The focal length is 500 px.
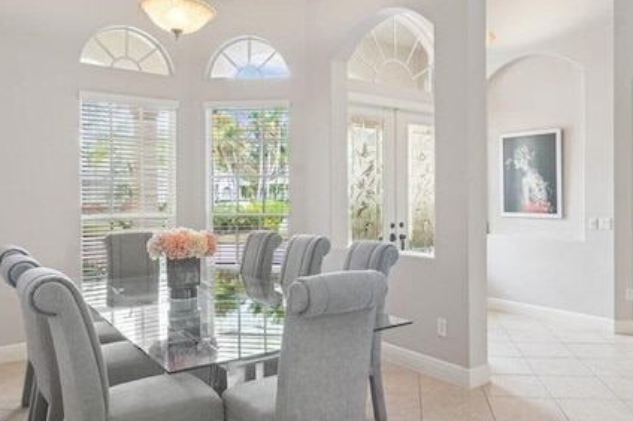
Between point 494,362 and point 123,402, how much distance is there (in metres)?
2.87

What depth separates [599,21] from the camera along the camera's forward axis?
462cm

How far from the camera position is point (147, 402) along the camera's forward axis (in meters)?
2.10

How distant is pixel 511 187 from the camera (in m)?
5.66

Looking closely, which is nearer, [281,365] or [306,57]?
[281,365]

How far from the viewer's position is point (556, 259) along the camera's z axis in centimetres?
510

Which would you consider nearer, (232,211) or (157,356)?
(157,356)

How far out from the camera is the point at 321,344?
189 cm

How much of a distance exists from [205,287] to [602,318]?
376 cm

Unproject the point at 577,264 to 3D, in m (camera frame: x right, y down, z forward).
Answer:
(2.66, 0.56, 4.91)

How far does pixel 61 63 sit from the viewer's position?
4.54m

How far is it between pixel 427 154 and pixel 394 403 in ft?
10.9

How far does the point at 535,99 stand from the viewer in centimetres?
539

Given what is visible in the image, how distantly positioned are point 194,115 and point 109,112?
765 mm

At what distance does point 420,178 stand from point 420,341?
7.85 feet

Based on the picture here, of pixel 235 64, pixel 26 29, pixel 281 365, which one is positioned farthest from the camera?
pixel 235 64

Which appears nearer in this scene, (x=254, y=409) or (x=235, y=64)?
(x=254, y=409)

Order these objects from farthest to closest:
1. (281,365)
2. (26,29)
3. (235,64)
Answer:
(235,64) > (26,29) > (281,365)

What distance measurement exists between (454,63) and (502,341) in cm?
251

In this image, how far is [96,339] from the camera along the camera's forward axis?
6.57 ft

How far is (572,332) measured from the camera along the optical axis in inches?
182

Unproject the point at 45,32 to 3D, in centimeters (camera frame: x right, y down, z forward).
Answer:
(-225, -149, 447)

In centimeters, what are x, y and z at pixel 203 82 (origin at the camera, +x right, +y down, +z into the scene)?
(-110, -126, 513)
